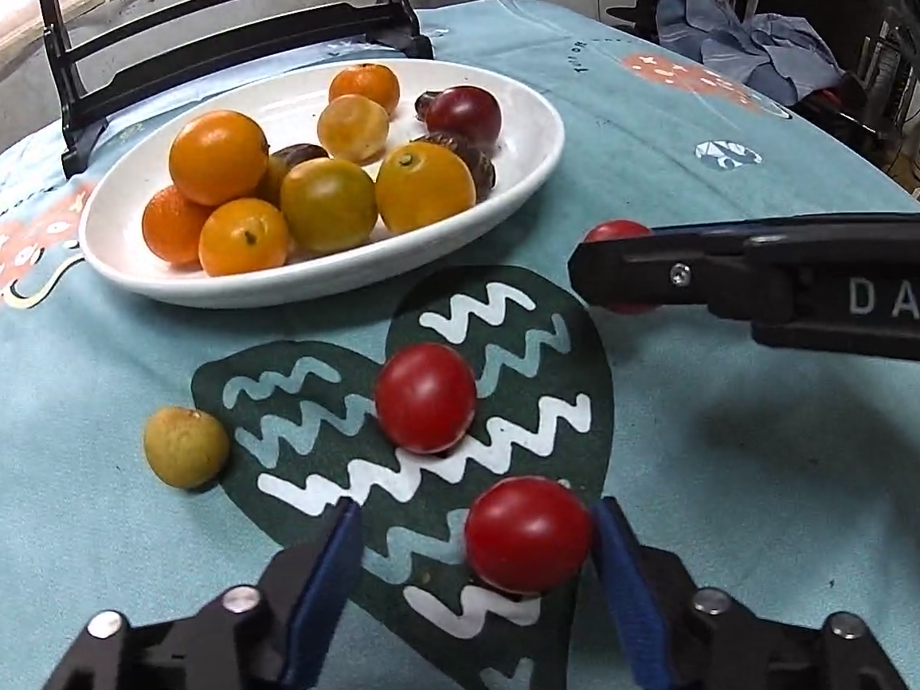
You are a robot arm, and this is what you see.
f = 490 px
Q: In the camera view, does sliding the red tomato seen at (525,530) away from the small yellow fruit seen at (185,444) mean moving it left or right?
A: Right
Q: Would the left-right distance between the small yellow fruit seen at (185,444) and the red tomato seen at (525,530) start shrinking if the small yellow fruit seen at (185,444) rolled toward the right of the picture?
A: Yes
